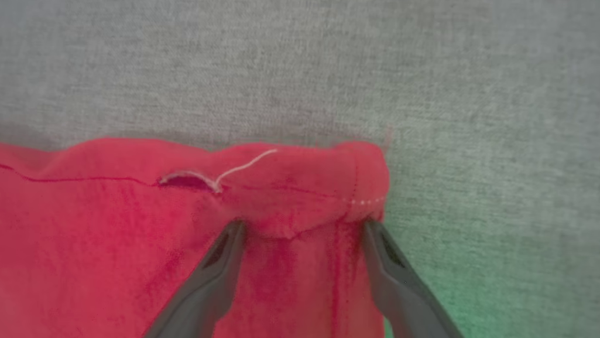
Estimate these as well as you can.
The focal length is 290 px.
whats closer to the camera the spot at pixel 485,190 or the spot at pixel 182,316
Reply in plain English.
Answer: That would be the spot at pixel 182,316.
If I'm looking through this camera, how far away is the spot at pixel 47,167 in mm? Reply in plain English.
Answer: The spot at pixel 47,167 sits about 109 mm away.
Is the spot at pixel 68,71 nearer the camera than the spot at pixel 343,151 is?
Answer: No.
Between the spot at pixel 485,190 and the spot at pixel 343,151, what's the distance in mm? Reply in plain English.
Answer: Looks like 49 mm.
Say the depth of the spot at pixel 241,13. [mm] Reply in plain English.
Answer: The camera is 115 mm from the spot at pixel 241,13.
